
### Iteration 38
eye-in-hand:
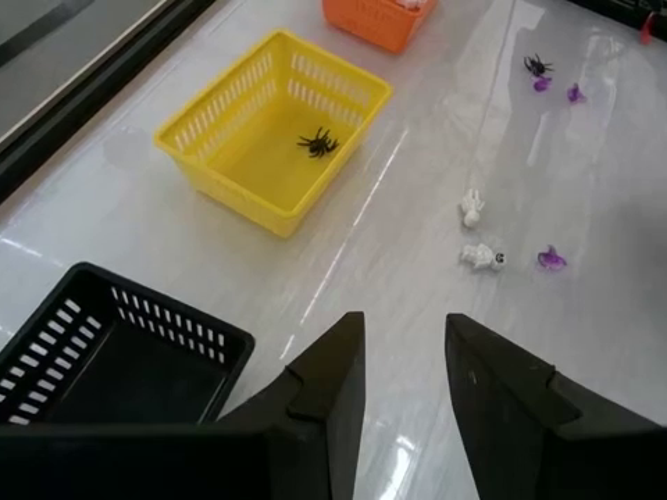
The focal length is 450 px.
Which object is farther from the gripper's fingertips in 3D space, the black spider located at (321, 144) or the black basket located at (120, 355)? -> The black spider

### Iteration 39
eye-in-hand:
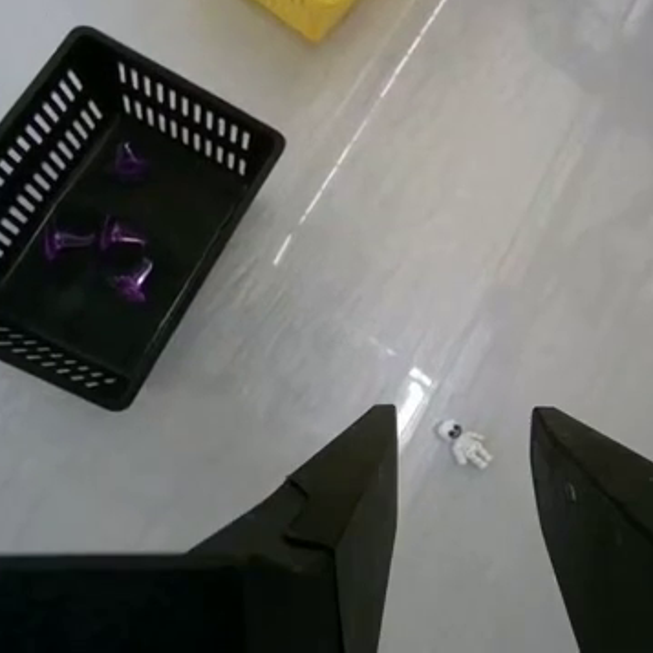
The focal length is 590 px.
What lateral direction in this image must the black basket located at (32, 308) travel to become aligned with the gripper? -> Right
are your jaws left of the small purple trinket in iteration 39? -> Nope
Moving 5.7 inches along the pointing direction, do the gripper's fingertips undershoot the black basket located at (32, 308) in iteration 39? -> Yep
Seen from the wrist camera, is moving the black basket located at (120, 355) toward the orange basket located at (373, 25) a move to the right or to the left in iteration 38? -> Right
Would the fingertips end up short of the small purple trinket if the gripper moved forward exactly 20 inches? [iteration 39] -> Nope
